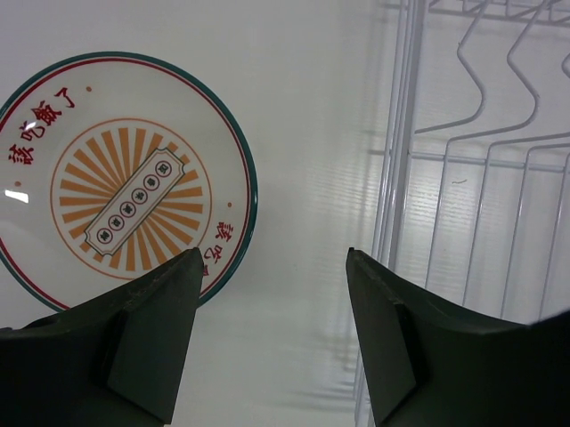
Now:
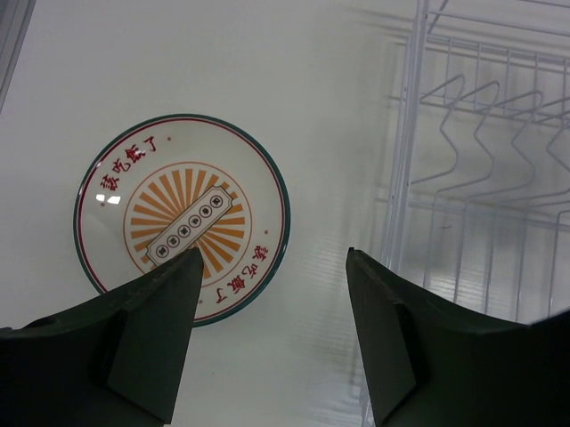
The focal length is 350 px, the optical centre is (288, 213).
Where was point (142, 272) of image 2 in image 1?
[84, 263]
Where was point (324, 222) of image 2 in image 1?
[303, 186]
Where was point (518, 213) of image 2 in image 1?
[555, 157]
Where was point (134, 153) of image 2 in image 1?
[46, 112]
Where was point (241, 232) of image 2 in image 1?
[199, 206]
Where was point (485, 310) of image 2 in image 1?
[506, 279]
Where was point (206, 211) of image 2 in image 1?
[152, 182]
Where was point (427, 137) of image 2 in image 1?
[437, 61]
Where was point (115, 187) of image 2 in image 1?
[30, 159]
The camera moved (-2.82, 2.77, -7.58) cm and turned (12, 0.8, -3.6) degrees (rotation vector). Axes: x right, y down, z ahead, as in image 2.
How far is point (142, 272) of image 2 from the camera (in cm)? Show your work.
Match in image 1: (84, 263)
Lens distortion: small
Corrected for the turn = (84, 263) rotated by (-12, -0.8, 3.6) degrees = (62, 328)
Parallax in x = 62 - 142 = -80 px
Pixels from centre = 62 - 288 = -226 px
Depth = (focal length · move right - pixels from centre · move ahead) / parallax = (350 · (-2.82) - (-226) · (-7.58)) / (-80) = (-987 - 1713.08) / (-80) = -2700.08 / (-80) = 33.8 cm
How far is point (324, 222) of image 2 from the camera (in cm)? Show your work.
Match in image 1: (303, 186)
Lens distortion: small
Corrected for the turn = (303, 186) rotated by (-12, -0.8, 3.6) degrees = (298, 260)
Parallax in y = 260 - 222 = 38 px
Pixels from centre = 260 - 213 = 47 px
Depth = (focal length · move down - pixels from centre · move ahead) / parallax = (350 · 2.77 - 47 · (-7.58)) / 38 = (969.5 - (-356.26)) / 38 = 1325.76 / 38 = 34.9 cm
